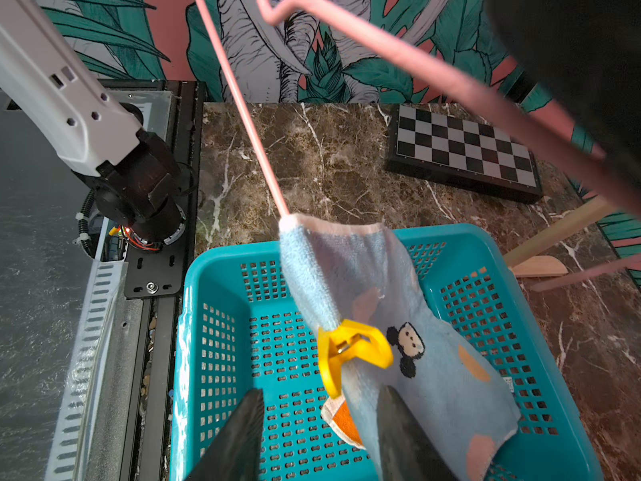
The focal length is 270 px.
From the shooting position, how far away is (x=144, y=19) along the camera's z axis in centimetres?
44.2

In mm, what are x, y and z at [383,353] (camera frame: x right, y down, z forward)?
(25, 42, 108)

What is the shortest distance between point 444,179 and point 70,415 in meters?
0.602

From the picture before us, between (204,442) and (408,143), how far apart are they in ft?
1.614

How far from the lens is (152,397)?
30.2cm

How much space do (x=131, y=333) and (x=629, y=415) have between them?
0.648 metres

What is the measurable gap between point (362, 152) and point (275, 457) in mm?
452

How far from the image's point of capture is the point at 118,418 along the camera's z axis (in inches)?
11.35

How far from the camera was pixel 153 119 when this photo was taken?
0.481 m

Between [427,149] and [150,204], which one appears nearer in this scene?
[150,204]

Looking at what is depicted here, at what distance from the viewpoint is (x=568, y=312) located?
1.348 ft

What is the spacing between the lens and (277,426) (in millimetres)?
299

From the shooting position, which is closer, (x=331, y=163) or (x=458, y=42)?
(x=331, y=163)

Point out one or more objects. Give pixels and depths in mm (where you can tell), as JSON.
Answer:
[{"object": "clothespin", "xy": [352, 346], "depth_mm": 115}, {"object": "basket", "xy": [209, 267], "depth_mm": 271}, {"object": "hanger", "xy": [264, 166]}, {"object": "checkerboard", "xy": [464, 145], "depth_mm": 507}, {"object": "towel", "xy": [435, 387], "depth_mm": 262}, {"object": "tabletop", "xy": [331, 166], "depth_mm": 484}]

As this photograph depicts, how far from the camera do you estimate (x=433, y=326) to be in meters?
0.298

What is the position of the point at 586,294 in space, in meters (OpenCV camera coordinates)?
(0.421, 0.079, 0.430)

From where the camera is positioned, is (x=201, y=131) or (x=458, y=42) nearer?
(x=201, y=131)

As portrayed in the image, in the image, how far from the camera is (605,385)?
0.366 meters
